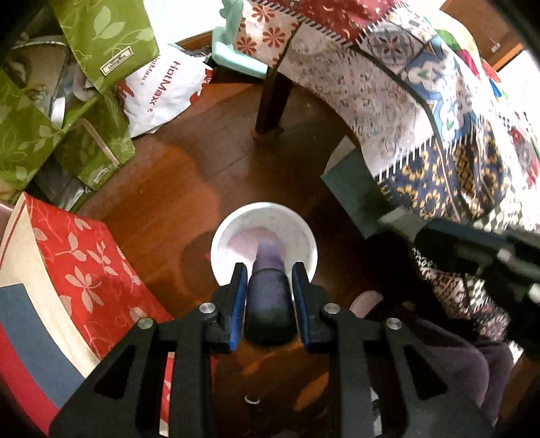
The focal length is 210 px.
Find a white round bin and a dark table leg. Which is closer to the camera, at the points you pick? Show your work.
White round bin: at (223, 236), depth ≈ 37.1 cm
Dark table leg: at (270, 101), depth ≈ 45.2 cm
Compare the depths: 37.1 < 45.2
Answer: white round bin
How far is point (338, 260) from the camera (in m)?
0.578
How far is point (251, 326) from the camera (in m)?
0.083
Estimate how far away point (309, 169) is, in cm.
61.9
